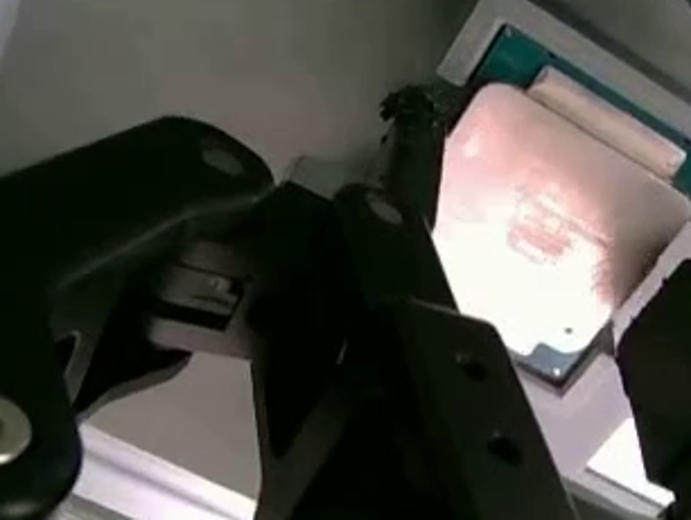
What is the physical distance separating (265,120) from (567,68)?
5.6cm

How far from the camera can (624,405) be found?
0.185 metres

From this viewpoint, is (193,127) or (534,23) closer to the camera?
(193,127)

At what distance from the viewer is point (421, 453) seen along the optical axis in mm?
77

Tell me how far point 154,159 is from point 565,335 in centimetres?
8.3

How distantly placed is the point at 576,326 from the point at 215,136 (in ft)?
0.245

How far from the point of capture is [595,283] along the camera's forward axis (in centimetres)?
14.8

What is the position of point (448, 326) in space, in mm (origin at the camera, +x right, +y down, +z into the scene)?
(11, 7, 90)

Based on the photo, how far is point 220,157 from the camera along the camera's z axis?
0.109 m

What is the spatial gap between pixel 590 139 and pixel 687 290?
2.9 cm

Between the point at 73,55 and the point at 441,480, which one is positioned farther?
the point at 73,55

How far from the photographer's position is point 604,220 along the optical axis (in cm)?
14.3

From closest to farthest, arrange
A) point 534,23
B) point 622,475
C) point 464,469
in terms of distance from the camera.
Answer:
1. point 464,469
2. point 534,23
3. point 622,475

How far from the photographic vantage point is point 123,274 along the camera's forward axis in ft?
0.311

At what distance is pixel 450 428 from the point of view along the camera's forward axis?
0.077 m

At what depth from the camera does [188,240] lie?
10.2 cm

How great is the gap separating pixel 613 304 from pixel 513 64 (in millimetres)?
44

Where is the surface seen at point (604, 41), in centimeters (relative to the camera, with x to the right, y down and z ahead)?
(4.4, -3.7, 14.8)

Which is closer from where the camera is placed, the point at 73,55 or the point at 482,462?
the point at 482,462

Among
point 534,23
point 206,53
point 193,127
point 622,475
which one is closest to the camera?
point 193,127

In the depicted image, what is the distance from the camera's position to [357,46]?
0.517 feet

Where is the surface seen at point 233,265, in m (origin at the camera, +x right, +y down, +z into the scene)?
(-0.012, 0.001, 0.105)
